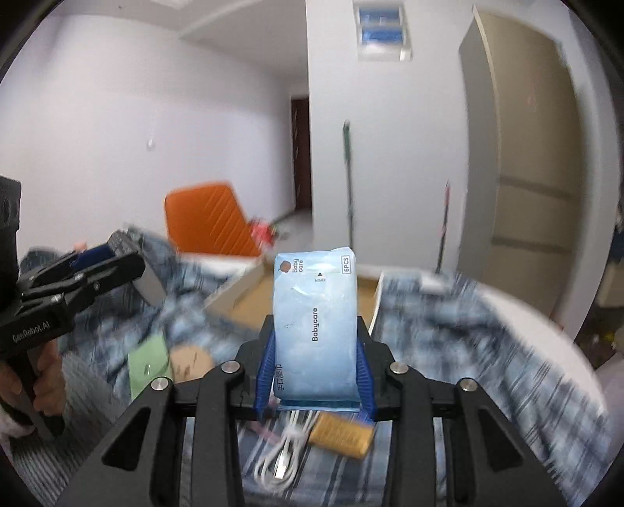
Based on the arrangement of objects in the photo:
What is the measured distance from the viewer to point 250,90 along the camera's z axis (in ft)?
8.288

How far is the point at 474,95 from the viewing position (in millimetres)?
773

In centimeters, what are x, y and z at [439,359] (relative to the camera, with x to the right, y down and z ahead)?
(17.0, 13.1, 26.3)

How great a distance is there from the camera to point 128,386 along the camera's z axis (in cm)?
21.3

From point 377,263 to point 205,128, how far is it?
2092 millimetres

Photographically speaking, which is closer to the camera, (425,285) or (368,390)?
(368,390)

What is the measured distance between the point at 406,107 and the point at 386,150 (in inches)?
11.66

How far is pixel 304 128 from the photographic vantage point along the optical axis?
12.327ft

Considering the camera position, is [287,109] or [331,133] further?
[287,109]

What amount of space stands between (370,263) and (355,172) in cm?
59.0

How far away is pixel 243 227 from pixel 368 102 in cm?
100.2

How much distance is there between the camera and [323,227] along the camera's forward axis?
153.9cm

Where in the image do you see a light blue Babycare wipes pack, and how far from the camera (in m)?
[315, 324], 0.102 m

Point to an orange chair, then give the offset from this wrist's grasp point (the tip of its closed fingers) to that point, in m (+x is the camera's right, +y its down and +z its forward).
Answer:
(207,222), offset (-0.453, -0.201, 0.840)

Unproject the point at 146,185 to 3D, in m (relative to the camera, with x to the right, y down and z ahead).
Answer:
(-1.308, -0.601, 1.511)

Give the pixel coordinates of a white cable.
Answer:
[285,456]

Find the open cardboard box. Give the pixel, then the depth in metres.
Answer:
(250, 300), 0.417 metres

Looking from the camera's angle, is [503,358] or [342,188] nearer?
[503,358]

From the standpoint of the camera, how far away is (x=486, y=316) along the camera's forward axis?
26.1cm

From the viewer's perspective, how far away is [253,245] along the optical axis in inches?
43.61

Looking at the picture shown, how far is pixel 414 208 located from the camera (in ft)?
4.274

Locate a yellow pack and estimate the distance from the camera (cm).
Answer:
[343, 435], 17.0 cm
